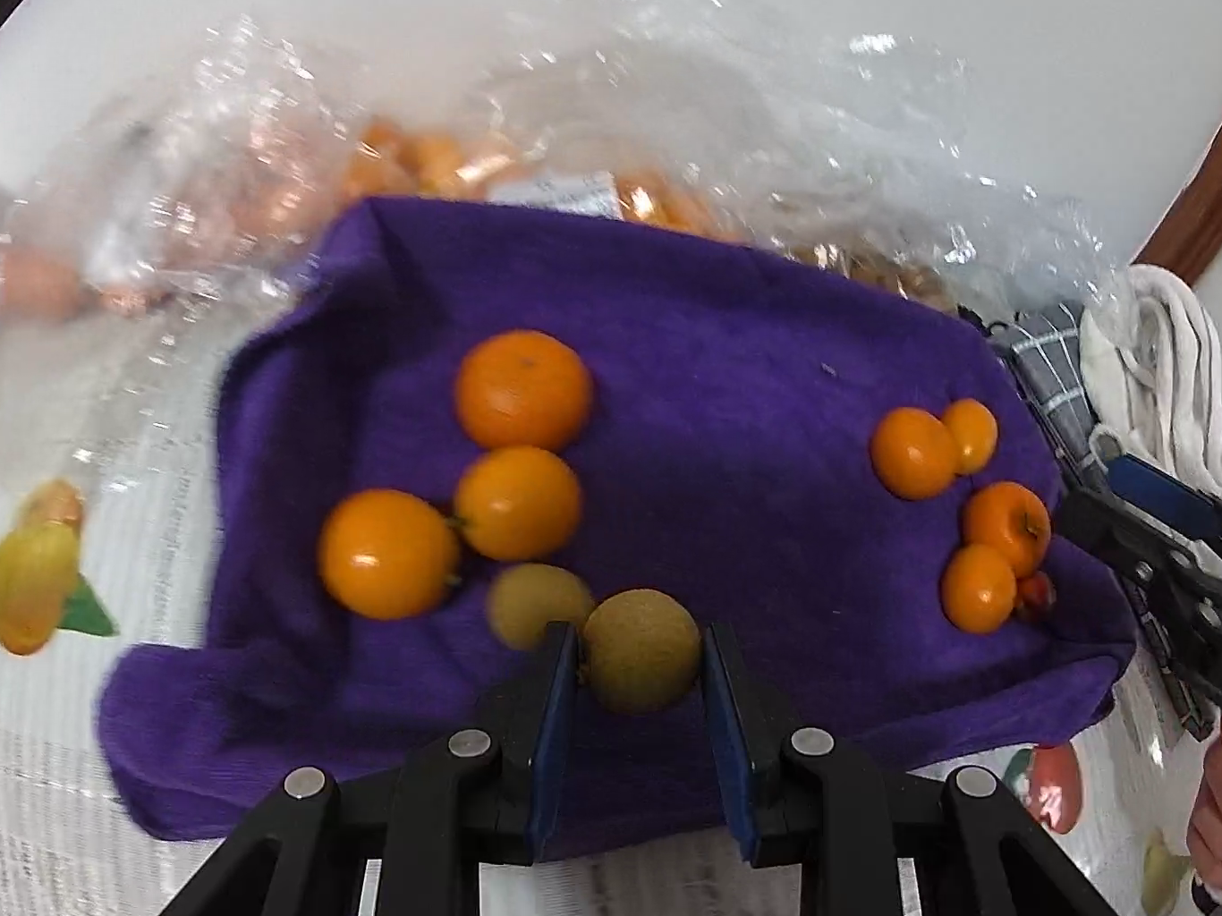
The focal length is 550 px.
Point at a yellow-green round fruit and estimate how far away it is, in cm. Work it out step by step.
Location: (640, 663)
Opposite edges: (635, 589), (650, 711)
Size in the image = √((650 − 635)² + (711 − 589)²) = 123 px
True size ≈ 2.7 cm
Distance = focal length × true size / size in the image = 550 × 2.7 / 123 = 12.1 cm
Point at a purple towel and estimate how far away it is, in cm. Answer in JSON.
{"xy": [719, 343], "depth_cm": 23.3}
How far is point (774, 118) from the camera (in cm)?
23.3
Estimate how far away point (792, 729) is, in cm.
8.2
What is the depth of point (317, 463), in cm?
13.6
